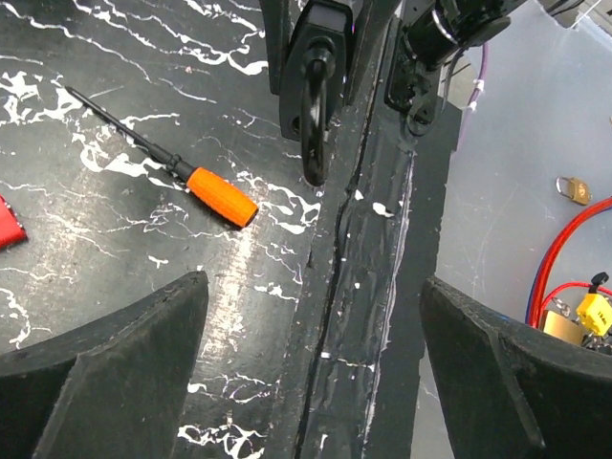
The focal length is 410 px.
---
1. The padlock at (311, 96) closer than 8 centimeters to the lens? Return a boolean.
False
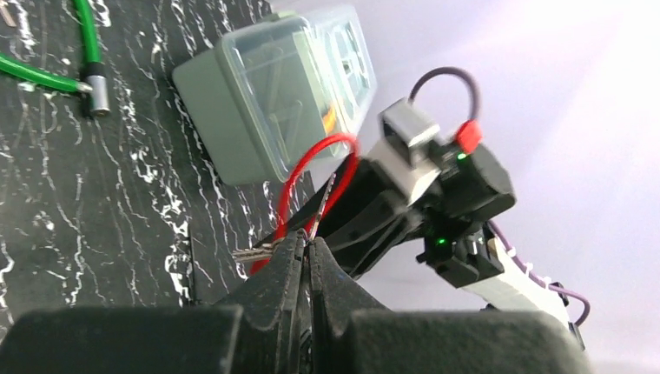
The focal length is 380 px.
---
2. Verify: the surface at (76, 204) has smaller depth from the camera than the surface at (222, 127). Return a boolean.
True
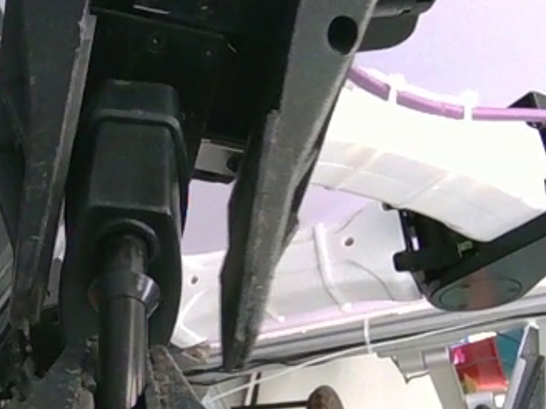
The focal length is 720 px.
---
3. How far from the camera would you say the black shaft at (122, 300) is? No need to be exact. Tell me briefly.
Around 13 centimeters.
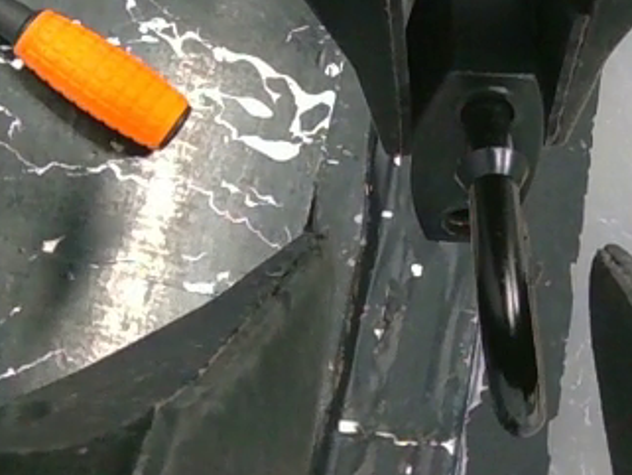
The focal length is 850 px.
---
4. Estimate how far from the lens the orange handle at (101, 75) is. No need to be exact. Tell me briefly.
Approximately 33 centimeters.
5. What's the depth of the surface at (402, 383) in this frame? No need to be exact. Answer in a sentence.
It's roughly 40 centimeters from the lens.
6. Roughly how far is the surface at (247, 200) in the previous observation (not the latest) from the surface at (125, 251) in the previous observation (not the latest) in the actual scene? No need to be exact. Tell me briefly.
Close to 4 centimeters.
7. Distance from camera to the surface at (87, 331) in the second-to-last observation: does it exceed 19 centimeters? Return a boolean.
False
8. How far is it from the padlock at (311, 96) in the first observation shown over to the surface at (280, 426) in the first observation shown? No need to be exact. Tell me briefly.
Close to 31 centimeters.
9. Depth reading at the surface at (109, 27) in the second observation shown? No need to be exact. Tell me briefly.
Depth: 44 centimeters.
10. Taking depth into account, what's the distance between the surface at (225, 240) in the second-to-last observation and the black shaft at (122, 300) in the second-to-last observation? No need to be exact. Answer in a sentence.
I get 77 centimeters.
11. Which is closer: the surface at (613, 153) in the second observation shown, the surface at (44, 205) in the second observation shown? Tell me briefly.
the surface at (44, 205) in the second observation shown
